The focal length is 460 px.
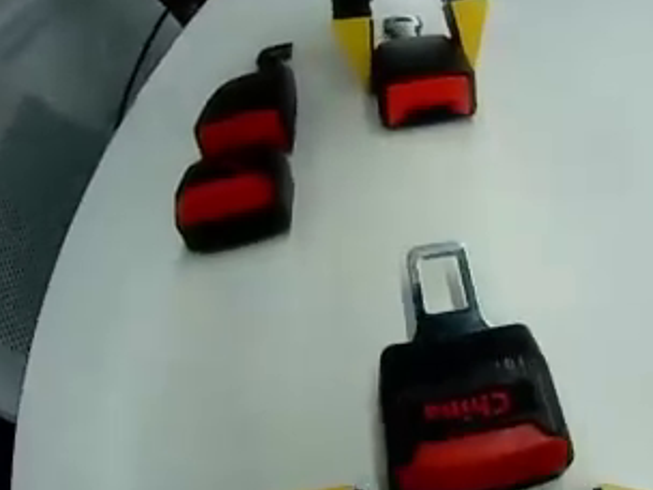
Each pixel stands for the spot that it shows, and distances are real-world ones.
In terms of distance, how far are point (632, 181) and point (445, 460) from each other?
173 millimetres

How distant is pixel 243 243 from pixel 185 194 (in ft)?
0.12

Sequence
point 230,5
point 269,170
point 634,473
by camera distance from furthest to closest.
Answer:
point 230,5 > point 269,170 > point 634,473

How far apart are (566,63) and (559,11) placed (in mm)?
100

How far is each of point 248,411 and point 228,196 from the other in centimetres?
8.9

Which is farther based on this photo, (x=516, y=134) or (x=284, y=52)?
(x=284, y=52)

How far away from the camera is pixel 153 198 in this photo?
268mm

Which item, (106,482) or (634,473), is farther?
(106,482)

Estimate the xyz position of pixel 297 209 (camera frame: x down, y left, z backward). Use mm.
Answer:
(-17, 15, -226)

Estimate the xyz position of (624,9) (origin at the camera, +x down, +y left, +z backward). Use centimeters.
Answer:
(-23.5, -25.3, -32.1)

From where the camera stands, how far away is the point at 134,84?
1.415 ft

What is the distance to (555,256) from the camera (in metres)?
0.17

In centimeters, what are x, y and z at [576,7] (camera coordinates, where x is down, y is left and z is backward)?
(-22.8, -20.7, -33.2)

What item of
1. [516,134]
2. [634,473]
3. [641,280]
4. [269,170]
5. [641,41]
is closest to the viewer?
[634,473]

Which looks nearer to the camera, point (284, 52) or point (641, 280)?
point (641, 280)

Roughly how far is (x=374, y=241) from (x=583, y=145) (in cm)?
12.8

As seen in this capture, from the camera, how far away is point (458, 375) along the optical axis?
0.400 ft

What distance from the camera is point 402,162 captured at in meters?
0.23

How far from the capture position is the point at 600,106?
23.8 cm

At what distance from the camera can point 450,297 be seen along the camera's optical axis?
16.8 centimetres

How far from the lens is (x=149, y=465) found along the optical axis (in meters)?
0.16

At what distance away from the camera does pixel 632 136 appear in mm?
214

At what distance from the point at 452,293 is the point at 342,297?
4.4 centimetres
